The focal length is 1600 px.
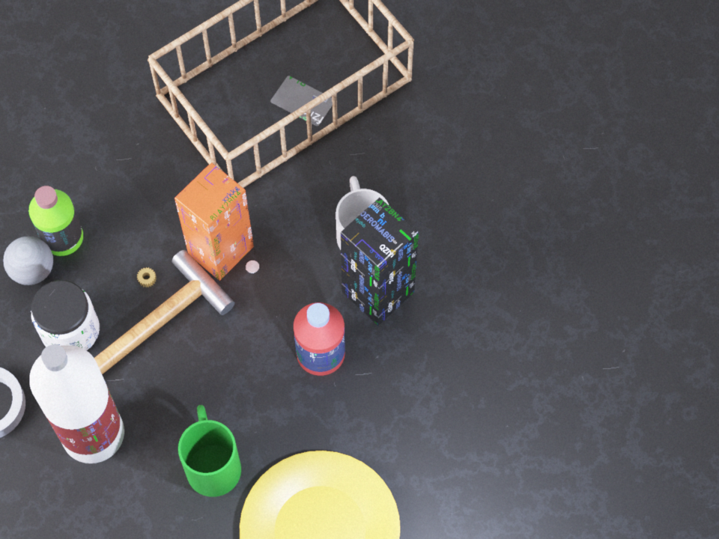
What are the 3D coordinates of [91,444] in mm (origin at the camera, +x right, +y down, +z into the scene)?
(-360, 235, 2153)

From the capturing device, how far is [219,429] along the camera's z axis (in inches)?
84.93

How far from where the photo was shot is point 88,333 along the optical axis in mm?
2253

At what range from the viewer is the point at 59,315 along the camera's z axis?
221.3 centimetres

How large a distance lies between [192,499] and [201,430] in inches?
4.23

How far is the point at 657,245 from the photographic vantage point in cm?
235.7

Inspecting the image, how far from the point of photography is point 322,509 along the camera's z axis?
2196 millimetres

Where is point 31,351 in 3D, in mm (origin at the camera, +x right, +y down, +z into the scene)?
(-469, 117, 2293)

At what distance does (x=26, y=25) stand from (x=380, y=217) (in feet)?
2.40

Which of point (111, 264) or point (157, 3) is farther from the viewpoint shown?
point (157, 3)

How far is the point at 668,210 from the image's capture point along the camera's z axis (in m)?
2.38

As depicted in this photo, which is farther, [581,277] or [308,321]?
[581,277]

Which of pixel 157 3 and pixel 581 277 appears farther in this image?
pixel 157 3

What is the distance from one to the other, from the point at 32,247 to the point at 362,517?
0.61 meters

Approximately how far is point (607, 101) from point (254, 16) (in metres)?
0.57

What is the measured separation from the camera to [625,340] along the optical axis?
2298 millimetres

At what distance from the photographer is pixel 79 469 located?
2.22m
